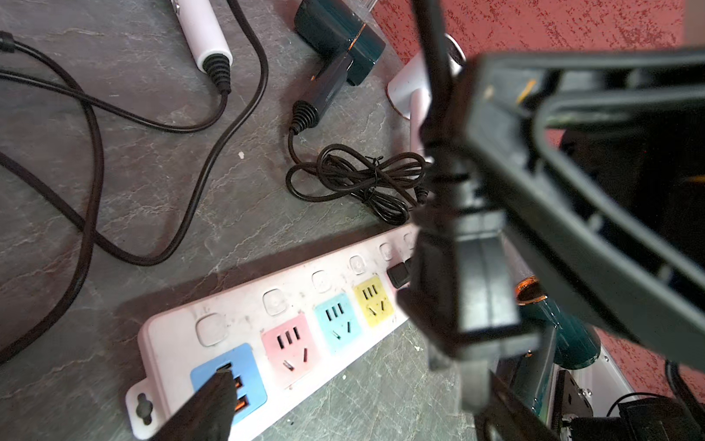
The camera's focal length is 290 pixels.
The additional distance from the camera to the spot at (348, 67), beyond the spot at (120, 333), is 0.214m.
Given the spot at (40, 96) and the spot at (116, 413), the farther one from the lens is the spot at (40, 96).
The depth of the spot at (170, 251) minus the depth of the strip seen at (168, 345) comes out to 0.044m.
